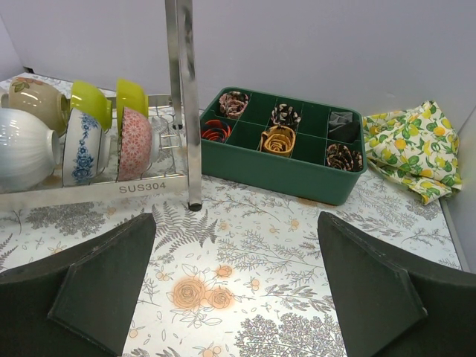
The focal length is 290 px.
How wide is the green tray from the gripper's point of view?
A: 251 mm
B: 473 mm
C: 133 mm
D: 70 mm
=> A
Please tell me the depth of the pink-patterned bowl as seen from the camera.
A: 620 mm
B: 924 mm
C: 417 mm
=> C
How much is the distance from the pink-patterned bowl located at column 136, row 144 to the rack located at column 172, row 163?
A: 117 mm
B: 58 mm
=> A
